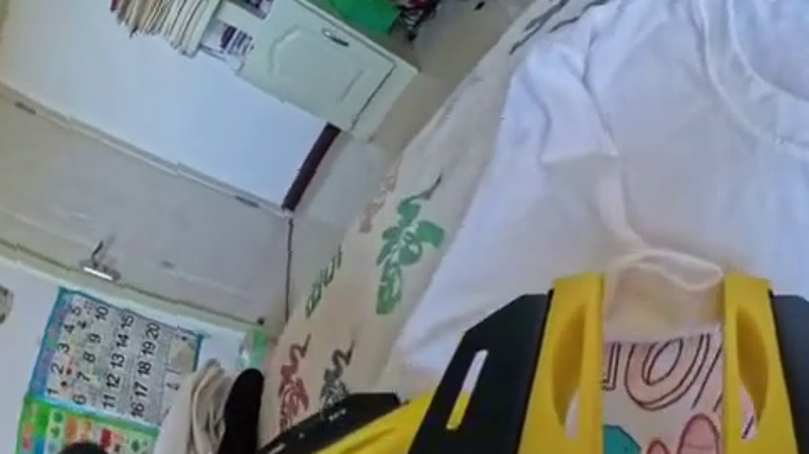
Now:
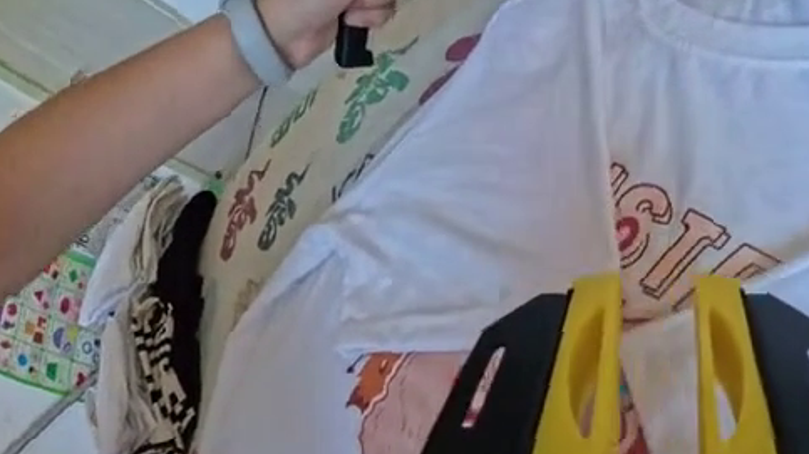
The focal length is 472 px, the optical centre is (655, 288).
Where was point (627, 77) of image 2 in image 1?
[750, 208]
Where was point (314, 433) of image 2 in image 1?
out of view
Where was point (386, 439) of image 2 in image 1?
out of view
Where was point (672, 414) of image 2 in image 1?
out of view
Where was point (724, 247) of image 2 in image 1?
out of view
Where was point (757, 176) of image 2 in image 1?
out of view
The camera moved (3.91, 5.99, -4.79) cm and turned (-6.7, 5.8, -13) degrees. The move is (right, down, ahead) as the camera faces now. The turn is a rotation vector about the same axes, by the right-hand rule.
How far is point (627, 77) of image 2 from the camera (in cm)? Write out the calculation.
In image 1: (750, 208)
Lens distortion: too large to triangulate
Estimated depth ≈ 21.6 cm
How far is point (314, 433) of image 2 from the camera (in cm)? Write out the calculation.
In image 1: out of view, so can't triangulate
Estimated depth ≈ 23.1 cm
